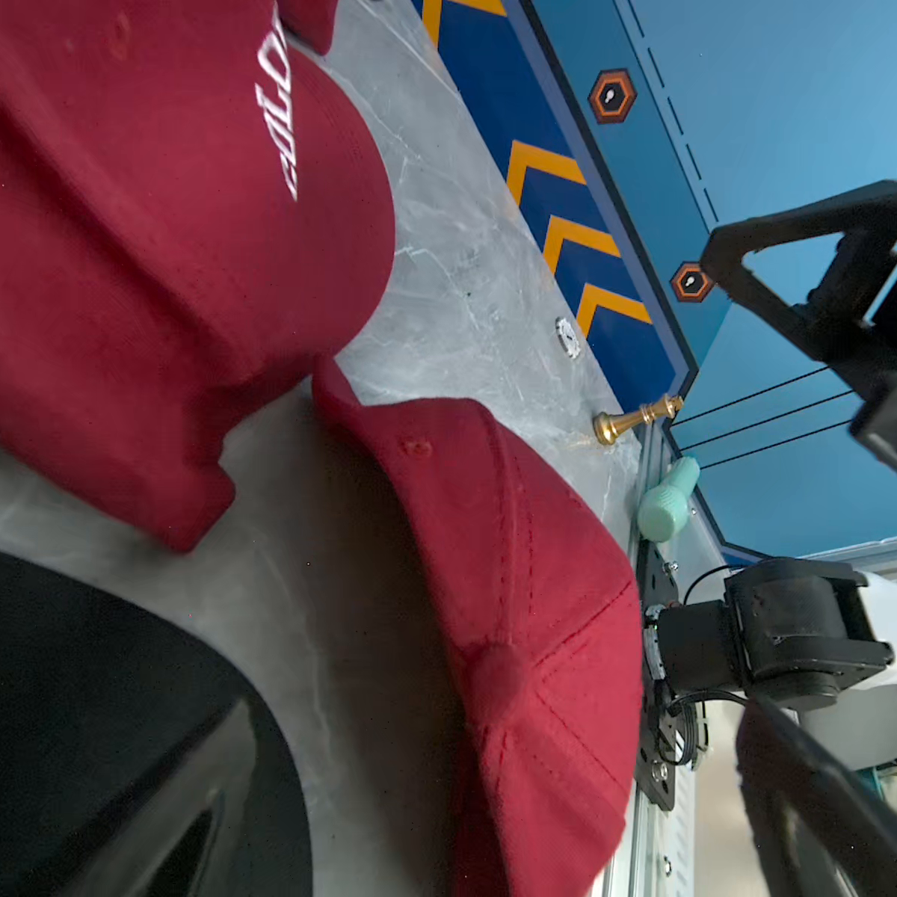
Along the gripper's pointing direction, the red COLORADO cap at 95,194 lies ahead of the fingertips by 3.6 centimetres.
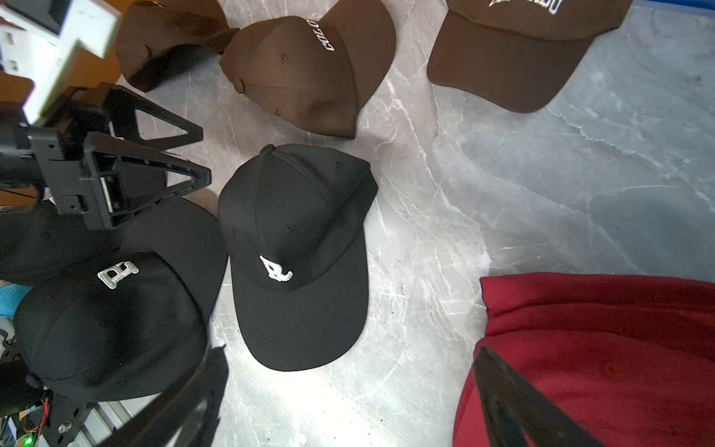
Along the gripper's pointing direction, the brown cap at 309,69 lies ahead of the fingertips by 27.1 centimetres.
